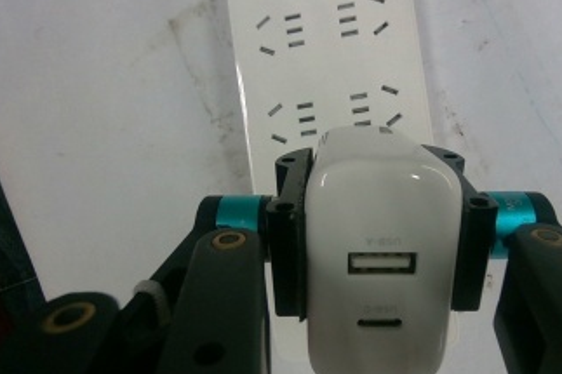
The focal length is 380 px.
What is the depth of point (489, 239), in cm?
8.6
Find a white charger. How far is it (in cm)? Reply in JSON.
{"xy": [383, 193], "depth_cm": 8.0}
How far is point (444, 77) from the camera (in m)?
0.195
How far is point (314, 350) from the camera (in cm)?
9.2
